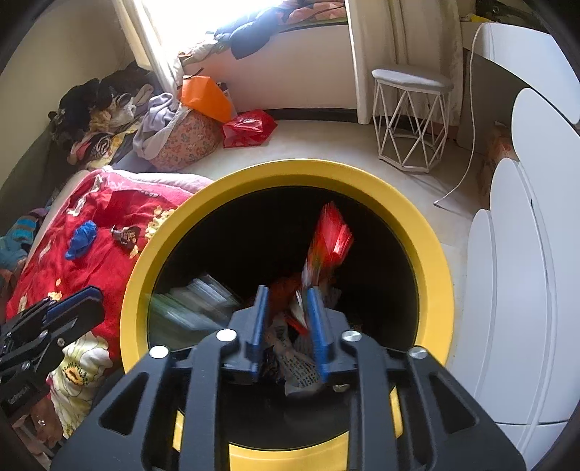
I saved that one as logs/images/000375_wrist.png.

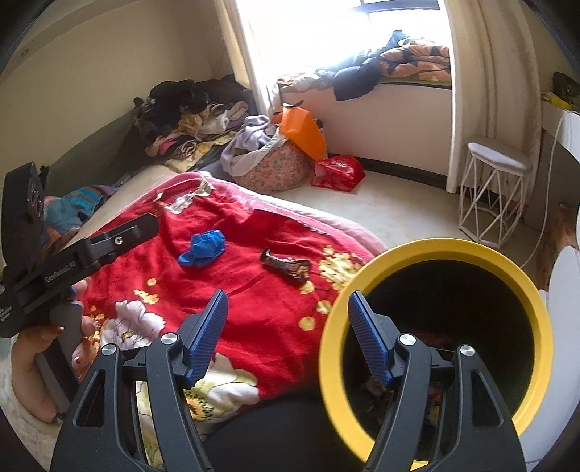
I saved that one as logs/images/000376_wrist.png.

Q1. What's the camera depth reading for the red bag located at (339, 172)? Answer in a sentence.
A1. The camera sees the red bag located at (339, 172) at a depth of 138.0 centimeters.

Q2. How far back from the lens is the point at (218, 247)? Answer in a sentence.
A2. Relative to the camera, the point at (218, 247) sits at a depth of 33.9 centimeters.

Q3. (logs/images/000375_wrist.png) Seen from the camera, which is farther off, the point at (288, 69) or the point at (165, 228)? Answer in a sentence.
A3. Between the point at (165, 228) and the point at (288, 69), the one that lies farther from the camera is the point at (288, 69).

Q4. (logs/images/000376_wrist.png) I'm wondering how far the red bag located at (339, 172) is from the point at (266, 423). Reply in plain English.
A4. Straight-line distance, the point at (266, 423) to the red bag located at (339, 172): 140.8 centimeters.

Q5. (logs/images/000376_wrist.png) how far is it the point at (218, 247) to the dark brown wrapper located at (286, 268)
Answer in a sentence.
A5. The estimated distance from the dark brown wrapper located at (286, 268) to the point at (218, 247) is 12.5 centimeters.

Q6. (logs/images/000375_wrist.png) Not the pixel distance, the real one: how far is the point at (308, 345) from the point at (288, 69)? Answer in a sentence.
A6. The point at (308, 345) and the point at (288, 69) sit about 140.4 centimeters from each other.

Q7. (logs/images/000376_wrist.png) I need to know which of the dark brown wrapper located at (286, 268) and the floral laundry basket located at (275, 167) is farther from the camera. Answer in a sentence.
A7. Of the two, the dark brown wrapper located at (286, 268) and the floral laundry basket located at (275, 167), the farther is the floral laundry basket.

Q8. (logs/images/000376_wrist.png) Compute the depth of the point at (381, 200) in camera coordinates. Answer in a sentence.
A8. The z-distance from the camera to the point at (381, 200) is 122.4 centimeters.

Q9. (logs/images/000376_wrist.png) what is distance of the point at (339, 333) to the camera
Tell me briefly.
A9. The point at (339, 333) sits 19.2 centimeters from the camera.

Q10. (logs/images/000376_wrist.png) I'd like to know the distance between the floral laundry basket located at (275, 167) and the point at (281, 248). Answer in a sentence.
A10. The Euclidean distance from the floral laundry basket located at (275, 167) to the point at (281, 248) measures 120.3 centimeters.

